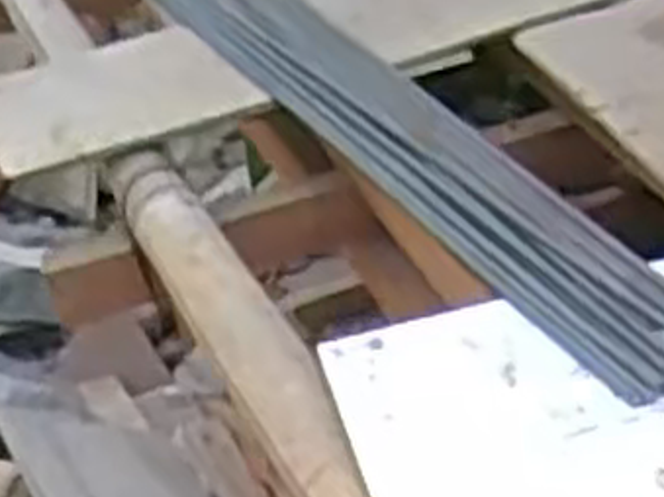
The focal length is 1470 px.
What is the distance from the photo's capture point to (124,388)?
2470 millimetres

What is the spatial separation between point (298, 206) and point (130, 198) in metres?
0.157

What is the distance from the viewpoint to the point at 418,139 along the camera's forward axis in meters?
1.050

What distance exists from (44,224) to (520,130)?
176.9 centimetres

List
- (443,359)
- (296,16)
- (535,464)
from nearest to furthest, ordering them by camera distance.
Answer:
1. (535,464)
2. (443,359)
3. (296,16)

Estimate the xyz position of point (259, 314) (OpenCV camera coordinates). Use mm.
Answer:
(-45, 41, 924)

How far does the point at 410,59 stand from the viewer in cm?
120.7

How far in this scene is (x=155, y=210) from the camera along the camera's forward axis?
3.515 feet

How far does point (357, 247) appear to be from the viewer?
120.4 centimetres

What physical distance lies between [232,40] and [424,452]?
59.5 centimetres

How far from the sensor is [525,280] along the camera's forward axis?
884 mm

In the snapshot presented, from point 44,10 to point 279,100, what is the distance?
37.3 cm

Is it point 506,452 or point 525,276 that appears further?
point 525,276

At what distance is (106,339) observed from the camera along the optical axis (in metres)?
2.516

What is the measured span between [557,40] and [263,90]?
237 mm

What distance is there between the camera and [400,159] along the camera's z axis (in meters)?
1.043

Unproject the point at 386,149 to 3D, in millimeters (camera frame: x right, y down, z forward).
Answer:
(40, -71, 1055)

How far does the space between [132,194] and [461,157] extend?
0.250 meters

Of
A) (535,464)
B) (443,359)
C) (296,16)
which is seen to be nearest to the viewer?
(535,464)

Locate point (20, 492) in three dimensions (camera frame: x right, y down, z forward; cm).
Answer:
(-42.0, 33.2, 204.6)

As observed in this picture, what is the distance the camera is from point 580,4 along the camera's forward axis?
1.210m

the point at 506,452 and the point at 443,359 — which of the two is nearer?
the point at 506,452
